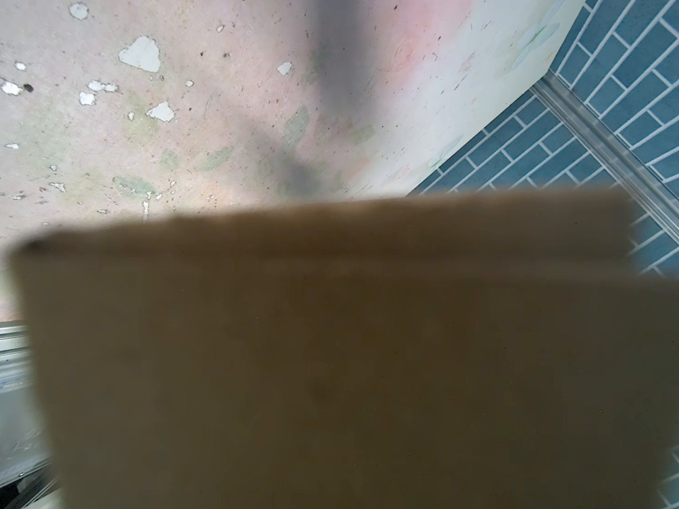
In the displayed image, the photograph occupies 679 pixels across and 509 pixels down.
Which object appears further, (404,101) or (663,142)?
(663,142)

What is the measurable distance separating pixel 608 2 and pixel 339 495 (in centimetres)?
74.8

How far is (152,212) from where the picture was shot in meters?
0.263

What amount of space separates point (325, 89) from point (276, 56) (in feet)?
0.225

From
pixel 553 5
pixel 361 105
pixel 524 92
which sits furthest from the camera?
pixel 524 92

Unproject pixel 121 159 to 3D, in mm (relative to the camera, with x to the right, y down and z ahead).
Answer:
(-150, -60, 209)

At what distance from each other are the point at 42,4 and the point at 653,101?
0.787 meters

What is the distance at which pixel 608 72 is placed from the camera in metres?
0.608

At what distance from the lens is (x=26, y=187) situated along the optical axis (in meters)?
0.181

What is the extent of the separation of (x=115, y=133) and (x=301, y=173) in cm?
20.4

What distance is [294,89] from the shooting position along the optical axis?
0.265 meters

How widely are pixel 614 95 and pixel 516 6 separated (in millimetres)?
373

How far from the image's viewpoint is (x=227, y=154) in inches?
10.68

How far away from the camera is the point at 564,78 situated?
0.706 meters

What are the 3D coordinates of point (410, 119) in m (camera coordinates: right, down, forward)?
(0.097, -0.173, 0.454)

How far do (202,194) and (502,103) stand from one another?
633 millimetres

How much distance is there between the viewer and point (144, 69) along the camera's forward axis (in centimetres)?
17.9

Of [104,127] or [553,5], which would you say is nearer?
[104,127]

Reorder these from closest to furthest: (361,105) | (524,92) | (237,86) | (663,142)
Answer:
(237,86)
(361,105)
(663,142)
(524,92)

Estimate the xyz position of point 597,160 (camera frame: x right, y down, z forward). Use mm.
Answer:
(542, -181, 708)

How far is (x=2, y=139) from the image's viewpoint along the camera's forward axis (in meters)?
0.156

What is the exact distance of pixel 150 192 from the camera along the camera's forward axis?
247 millimetres
